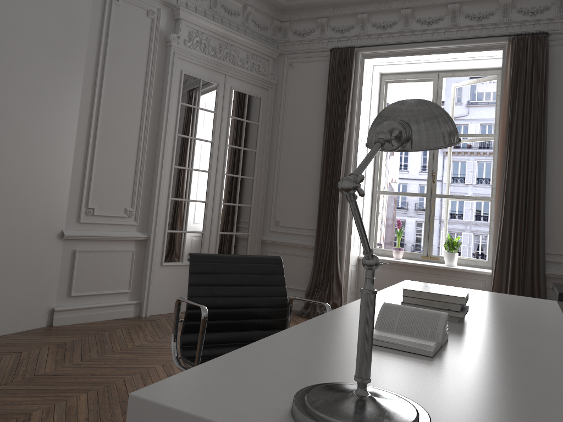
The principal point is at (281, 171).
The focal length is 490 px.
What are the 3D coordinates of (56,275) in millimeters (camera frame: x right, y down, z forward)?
(-1935, 897, 4187)

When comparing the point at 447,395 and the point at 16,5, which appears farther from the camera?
the point at 16,5

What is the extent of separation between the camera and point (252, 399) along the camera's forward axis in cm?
101

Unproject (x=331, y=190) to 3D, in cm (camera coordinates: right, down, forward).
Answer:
(58, 22, 564)

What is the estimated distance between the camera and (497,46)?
16.6 ft

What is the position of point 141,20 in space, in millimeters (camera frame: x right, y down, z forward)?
(-1376, -1491, 4778)

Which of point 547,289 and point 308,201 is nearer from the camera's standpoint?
point 547,289

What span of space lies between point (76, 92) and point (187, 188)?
1479 millimetres

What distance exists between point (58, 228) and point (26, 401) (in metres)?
1.81

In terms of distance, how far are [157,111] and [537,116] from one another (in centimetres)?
377

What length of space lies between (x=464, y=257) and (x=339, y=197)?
1.78m

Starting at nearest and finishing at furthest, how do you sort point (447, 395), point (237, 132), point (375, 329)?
point (447, 395), point (375, 329), point (237, 132)

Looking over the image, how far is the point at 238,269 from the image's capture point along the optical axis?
2237 millimetres

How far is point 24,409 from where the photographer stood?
100.0 inches

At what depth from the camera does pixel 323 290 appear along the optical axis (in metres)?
5.46

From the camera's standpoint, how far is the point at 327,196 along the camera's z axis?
5.64m

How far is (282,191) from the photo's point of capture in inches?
236

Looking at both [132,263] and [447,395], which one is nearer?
[447,395]

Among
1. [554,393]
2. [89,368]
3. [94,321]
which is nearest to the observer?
[554,393]

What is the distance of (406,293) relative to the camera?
210 centimetres

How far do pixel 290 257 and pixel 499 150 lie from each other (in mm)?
2609

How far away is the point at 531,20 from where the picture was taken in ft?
16.1

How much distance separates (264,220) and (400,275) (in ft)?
5.73
